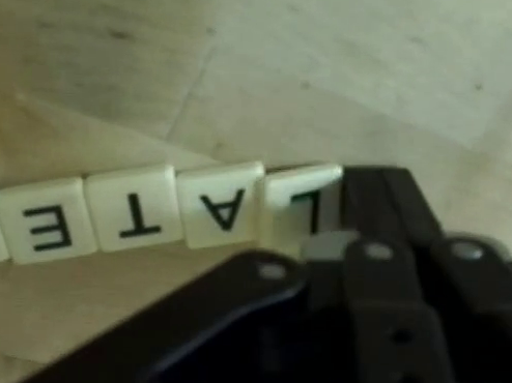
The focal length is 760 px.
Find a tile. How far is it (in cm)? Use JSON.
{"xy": [219, 193], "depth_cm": 16.4}
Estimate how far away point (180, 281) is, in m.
0.179
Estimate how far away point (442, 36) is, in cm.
15.3
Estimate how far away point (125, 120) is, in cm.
15.5
